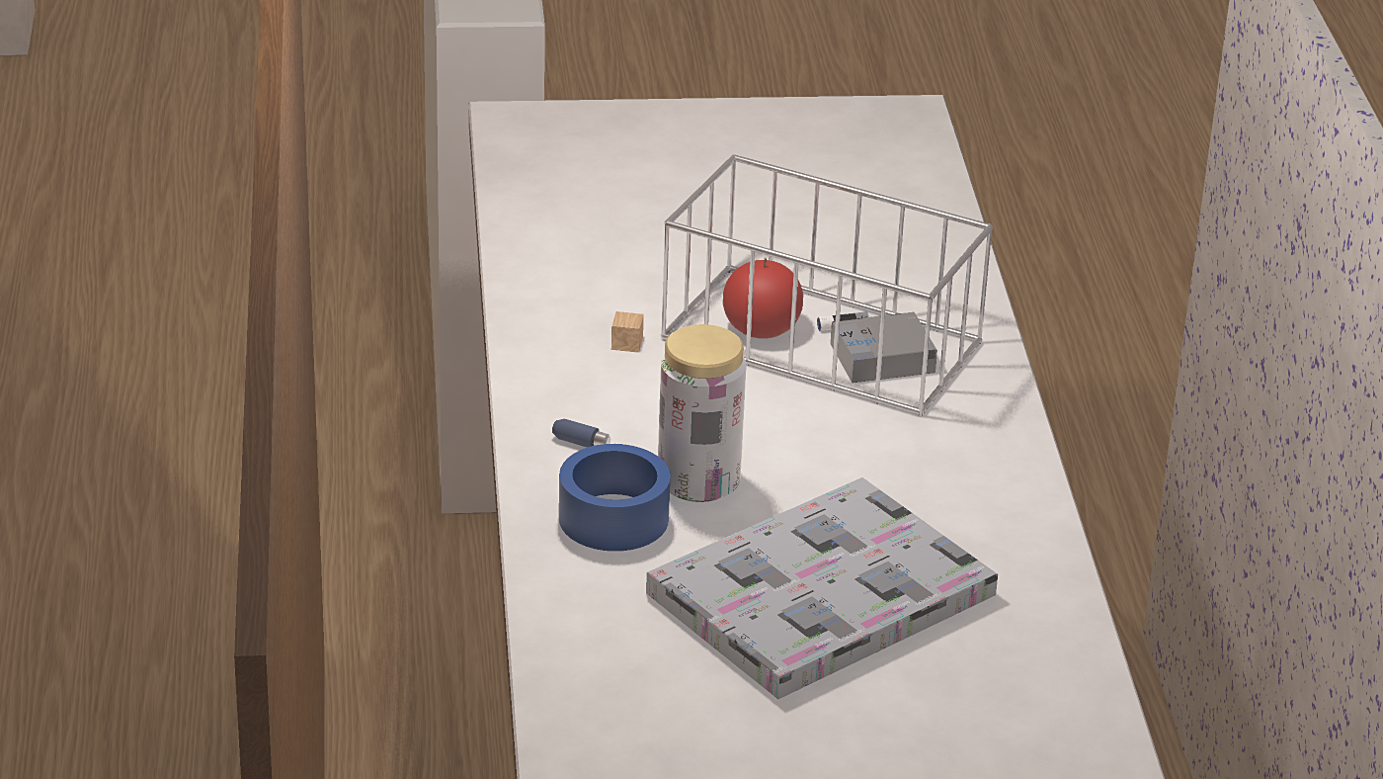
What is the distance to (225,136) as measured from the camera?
5.100 metres

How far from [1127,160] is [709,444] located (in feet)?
7.590

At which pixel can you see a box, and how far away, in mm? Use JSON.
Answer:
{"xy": [820, 586], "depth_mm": 2852}

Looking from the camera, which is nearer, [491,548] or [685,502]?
[685,502]

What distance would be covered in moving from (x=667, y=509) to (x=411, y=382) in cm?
164.2

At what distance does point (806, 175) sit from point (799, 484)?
1.188 ft

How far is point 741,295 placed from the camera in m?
3.188

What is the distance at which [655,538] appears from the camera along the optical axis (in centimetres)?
294.0

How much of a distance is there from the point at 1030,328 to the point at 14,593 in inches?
59.02

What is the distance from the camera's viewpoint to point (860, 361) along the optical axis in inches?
124.22

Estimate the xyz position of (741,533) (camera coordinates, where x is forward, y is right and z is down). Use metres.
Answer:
(2.914, 0.044, 0.127)

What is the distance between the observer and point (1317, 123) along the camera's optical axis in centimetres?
331.3

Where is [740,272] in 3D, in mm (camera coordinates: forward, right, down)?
(3202, 48, -114)

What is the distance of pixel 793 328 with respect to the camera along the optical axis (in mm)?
3139

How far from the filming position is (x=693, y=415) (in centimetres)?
293.6

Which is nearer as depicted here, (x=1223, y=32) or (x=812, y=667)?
(x=812, y=667)

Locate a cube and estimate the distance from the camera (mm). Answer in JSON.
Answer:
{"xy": [627, 331], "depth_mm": 3189}

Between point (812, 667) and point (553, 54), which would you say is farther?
point (553, 54)

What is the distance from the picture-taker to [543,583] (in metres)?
2.883
